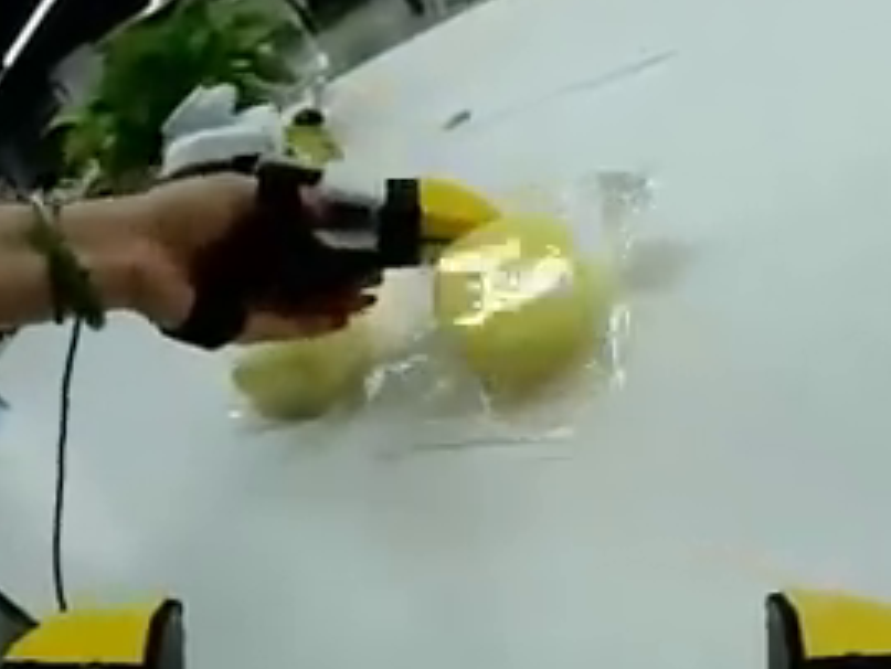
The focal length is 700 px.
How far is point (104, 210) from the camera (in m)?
0.30
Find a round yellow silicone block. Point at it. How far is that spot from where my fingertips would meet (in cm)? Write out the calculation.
Where the fingertips would meet: at (530, 584), depth ≈ 12.8 cm
Round yellow silicone block: at (521, 303), depth ≈ 32.2 cm
Ahead = object depth - fingertip depth = 32.2 - 12.8 = 19.4 cm
Right of the fingertips ≈ 1.1 cm
Down from the fingertips ≈ -5.4 cm
Straight-line distance = sqrt(ahead^2 + right^2 + down^2) = sqrt(19.4^2 + 1.1^2 + (-5.4)^2) = 20.2 cm
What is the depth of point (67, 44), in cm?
476.4
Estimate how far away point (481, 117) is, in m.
0.69
